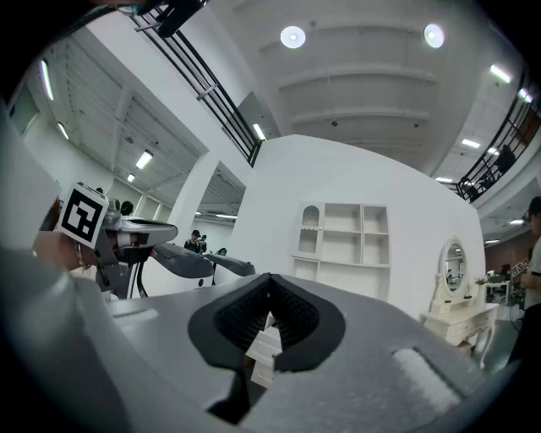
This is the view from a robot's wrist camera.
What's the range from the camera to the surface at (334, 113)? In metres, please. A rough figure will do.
approx. 3.27 metres

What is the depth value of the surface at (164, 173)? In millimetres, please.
approx. 2881 millimetres

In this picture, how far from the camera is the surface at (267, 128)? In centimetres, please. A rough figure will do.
approx. 375 centimetres

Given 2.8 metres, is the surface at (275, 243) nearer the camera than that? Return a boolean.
true

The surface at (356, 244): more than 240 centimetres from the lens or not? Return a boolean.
false

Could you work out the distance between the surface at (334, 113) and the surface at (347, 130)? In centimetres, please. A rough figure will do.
approx. 75 centimetres

